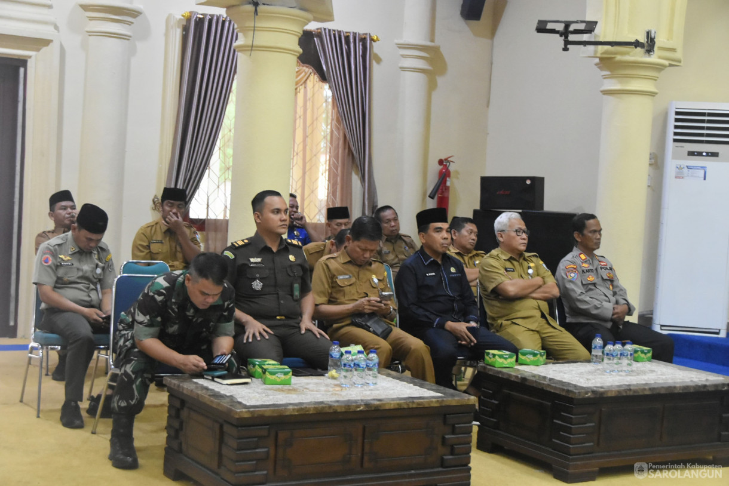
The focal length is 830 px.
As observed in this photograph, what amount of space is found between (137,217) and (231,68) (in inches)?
66.9

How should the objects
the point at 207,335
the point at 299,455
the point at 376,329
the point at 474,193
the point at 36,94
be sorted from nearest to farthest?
the point at 299,455, the point at 207,335, the point at 376,329, the point at 36,94, the point at 474,193

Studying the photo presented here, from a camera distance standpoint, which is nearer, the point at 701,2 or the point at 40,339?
the point at 40,339

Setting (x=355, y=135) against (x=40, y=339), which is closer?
(x=40, y=339)

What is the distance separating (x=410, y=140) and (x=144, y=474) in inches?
219

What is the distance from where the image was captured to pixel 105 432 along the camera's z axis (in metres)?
4.71

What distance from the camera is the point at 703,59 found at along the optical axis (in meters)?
8.03

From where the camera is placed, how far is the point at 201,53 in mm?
7918

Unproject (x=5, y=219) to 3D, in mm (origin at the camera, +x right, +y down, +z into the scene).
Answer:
(-3302, -217, 7641)

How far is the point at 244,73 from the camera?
5.39 meters

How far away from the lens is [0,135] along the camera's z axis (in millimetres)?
7578

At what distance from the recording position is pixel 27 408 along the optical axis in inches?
204

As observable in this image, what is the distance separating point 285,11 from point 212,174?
317cm

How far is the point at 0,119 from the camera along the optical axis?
7.57 meters

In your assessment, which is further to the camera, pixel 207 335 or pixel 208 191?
pixel 208 191

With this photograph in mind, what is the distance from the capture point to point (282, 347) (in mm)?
4789

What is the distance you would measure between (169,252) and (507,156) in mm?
4417

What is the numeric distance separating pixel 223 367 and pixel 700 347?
505 centimetres

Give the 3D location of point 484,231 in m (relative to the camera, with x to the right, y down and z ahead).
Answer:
(1.16, -0.11, 8.02)

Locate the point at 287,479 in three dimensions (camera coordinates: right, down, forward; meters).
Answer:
(-0.33, 1.00, 3.49)

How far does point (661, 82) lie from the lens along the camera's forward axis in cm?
801

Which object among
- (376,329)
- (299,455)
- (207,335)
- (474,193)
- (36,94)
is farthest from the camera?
(474,193)

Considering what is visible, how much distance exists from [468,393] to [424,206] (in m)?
3.92
